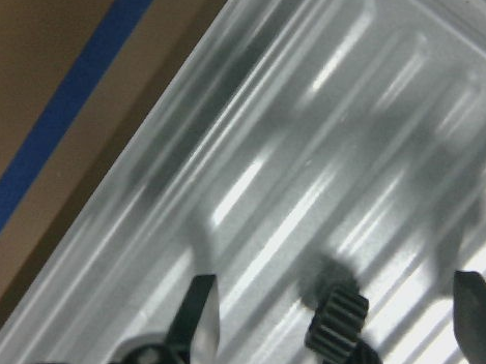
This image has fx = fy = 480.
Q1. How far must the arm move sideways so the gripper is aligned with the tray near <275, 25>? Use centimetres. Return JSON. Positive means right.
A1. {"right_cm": -1.9}

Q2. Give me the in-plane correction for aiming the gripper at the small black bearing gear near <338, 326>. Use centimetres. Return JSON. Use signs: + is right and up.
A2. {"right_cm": 0.0, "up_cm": -0.3}

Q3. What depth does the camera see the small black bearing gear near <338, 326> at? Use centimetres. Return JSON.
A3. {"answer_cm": 14.5}

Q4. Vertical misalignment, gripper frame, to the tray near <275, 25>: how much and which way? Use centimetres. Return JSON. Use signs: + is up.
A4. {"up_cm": 8.7}

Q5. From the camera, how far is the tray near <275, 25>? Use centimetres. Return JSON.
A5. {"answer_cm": 14.6}

